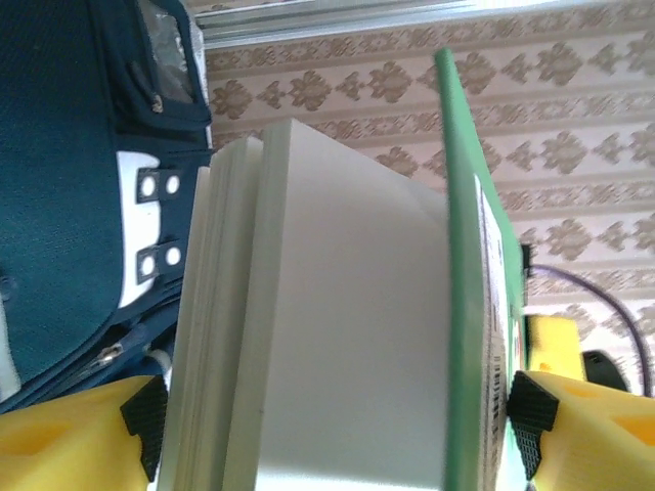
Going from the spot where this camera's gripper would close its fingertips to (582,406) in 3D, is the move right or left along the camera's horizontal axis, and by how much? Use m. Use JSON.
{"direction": "right", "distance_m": 0.044}

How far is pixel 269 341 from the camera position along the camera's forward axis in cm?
7.5

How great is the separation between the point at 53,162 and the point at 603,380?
353mm

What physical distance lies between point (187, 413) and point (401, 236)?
0.214ft

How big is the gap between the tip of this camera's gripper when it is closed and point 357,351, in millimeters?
13

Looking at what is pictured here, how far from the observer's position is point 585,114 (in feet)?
2.07

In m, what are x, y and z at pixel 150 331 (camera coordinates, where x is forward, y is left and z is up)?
(0.314, 0.143, -0.068)

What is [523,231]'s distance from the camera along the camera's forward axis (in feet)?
2.12

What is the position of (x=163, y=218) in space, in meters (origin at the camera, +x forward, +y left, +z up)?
(0.313, 0.132, 0.022)

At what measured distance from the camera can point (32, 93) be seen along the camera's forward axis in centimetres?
17.5

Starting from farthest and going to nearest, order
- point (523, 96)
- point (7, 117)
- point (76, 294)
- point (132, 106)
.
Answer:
point (523, 96) → point (132, 106) → point (76, 294) → point (7, 117)

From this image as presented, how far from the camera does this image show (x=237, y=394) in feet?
0.25

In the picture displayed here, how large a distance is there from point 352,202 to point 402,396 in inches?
1.89

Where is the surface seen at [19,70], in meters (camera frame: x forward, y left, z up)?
(0.169, 0.133, 0.075)

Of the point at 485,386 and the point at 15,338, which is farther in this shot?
the point at 15,338

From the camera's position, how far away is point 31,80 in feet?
0.57

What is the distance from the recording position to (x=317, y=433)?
77 millimetres

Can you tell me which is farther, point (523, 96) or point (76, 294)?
point (523, 96)

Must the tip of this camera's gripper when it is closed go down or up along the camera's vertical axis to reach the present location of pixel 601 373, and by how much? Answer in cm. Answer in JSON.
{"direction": "down", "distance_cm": 5.4}

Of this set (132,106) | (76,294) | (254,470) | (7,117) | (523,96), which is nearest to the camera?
(254,470)

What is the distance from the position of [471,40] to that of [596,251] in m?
0.40

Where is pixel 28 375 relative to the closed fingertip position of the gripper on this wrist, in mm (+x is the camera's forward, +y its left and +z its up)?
(84, 138, -24)

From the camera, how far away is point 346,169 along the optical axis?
0.311ft

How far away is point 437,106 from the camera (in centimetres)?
64.8

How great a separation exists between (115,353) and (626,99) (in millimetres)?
774

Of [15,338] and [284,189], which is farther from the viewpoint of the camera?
[15,338]

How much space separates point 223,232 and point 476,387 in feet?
0.20
